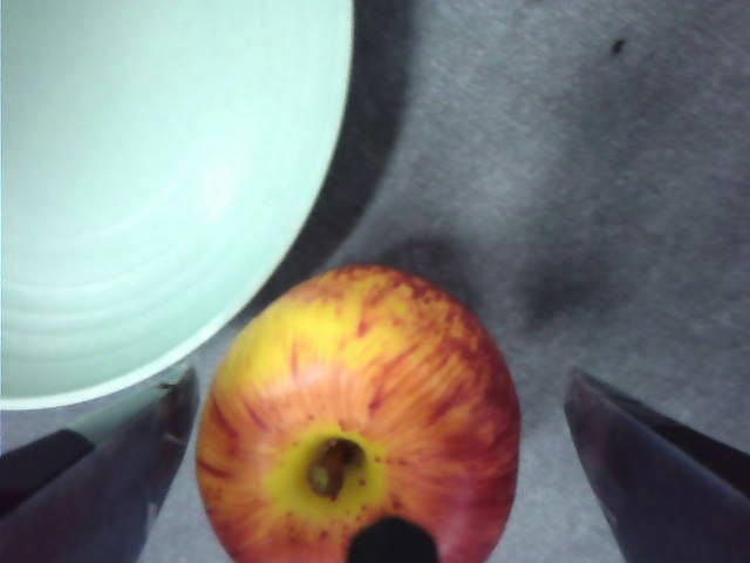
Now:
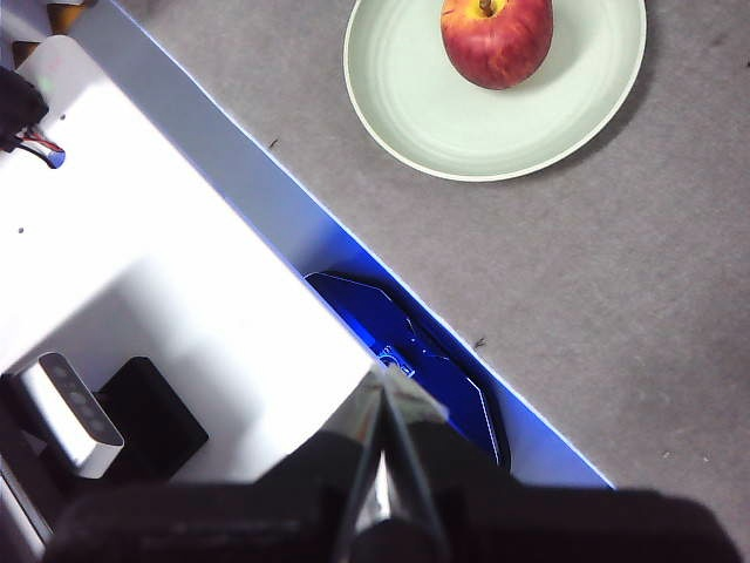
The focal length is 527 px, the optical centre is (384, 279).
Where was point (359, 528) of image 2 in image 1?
on the gripper
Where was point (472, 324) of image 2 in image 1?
out of view
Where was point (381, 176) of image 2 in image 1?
out of view
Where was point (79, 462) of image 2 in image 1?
out of view
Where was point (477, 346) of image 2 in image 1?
out of view
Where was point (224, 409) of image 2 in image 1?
out of view
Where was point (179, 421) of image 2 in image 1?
out of view
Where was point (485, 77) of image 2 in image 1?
out of view
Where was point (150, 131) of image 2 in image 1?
out of view
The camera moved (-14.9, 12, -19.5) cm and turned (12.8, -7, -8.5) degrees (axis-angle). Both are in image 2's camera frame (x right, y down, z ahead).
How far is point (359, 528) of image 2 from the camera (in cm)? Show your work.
Match in image 1: it moves with the camera, so can't triangulate
Depth ≈ 9.2 cm
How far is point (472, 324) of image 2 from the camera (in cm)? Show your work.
Match in image 1: out of view, so can't triangulate
Depth ≈ 35.9 cm
